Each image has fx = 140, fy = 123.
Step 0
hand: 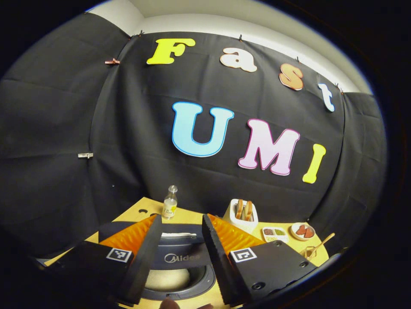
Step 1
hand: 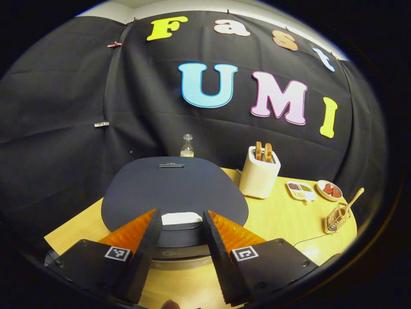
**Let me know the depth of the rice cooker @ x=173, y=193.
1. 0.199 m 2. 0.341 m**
1

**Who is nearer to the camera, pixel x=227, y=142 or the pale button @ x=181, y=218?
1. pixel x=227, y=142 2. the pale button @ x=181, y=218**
2

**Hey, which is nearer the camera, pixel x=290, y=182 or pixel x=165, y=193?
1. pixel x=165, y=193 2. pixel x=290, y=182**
1

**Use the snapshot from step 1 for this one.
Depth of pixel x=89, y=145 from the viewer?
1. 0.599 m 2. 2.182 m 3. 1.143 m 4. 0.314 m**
1

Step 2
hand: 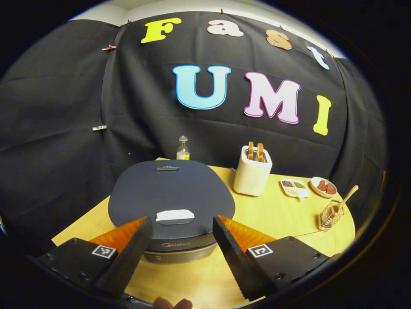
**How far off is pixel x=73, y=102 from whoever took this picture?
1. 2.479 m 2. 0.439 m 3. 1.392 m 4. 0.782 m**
2

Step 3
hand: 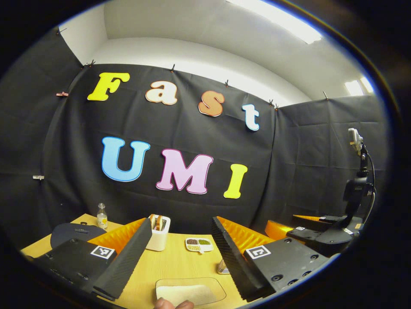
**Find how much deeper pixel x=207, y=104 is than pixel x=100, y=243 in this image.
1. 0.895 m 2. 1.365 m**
1

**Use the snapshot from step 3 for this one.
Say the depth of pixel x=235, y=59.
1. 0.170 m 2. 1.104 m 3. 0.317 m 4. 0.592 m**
2

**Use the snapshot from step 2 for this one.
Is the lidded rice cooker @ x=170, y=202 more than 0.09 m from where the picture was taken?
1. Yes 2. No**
1

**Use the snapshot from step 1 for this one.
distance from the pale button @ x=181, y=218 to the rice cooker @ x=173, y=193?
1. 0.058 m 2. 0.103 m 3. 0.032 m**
1

